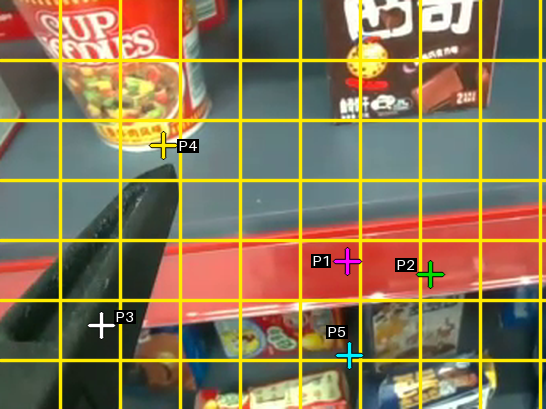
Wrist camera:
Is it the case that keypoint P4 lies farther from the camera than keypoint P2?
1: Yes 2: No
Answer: 1: Yes
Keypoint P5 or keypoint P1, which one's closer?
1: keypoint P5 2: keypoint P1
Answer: 2: keypoint P1
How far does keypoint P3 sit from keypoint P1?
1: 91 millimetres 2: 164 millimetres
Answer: 2: 164 millimetres
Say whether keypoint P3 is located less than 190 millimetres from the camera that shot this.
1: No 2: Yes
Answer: 2: Yes
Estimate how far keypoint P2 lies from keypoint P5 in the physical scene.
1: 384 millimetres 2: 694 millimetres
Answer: 1: 384 millimetres
